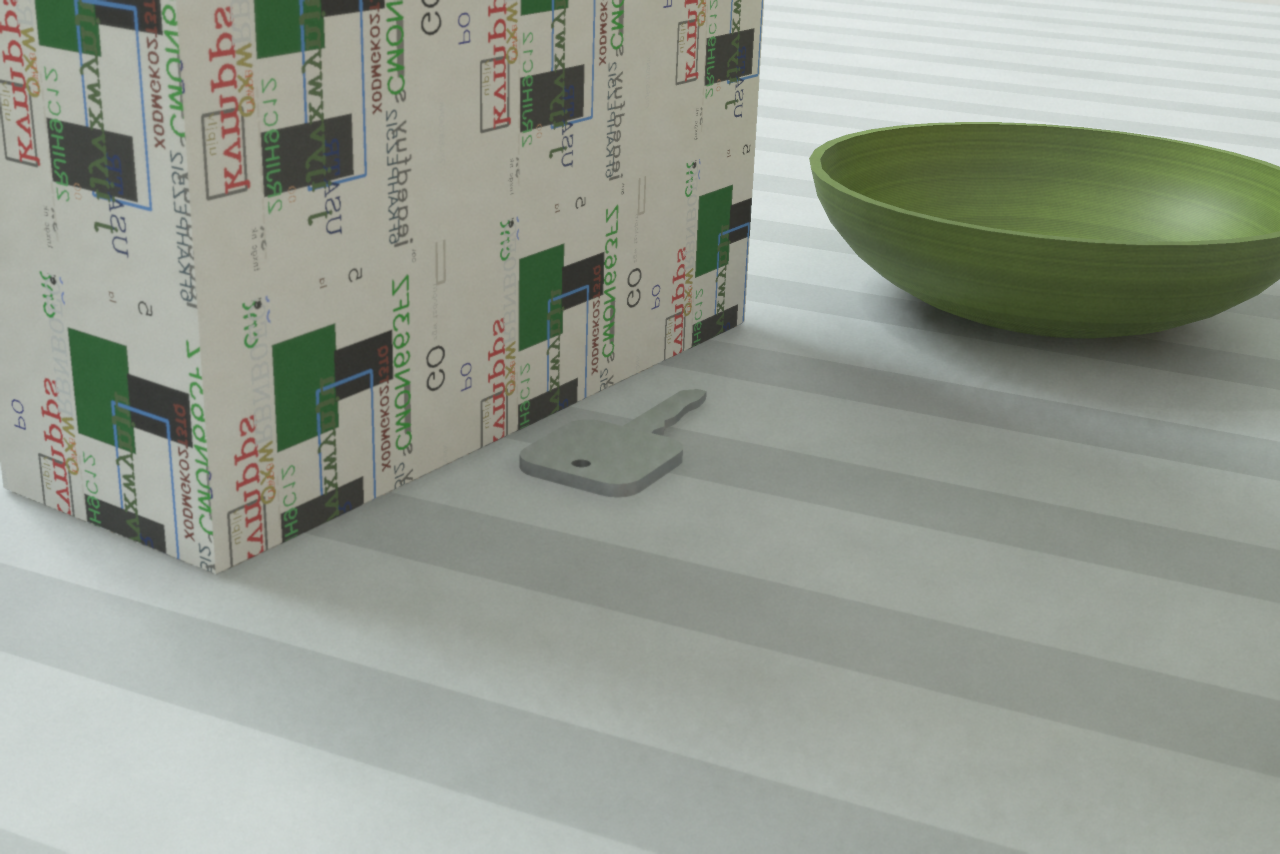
Prompt: The bowl at x=1055, y=201 is how far from the key at x=612, y=450? I need it in millimetres.
Response: 217 mm

Prompt: What's the camera depth reading for the key at x=612, y=450? I need it in millimetres.
Response: 342 mm

Prompt: Measure how far point x=1031, y=266 and point x=575, y=186 are from each other. I need it in millimetres.
Response: 112 mm

Prompt: What distance is the bowl at x=1055, y=201 from the camera at? I need it in millimetres.
Response: 499 mm

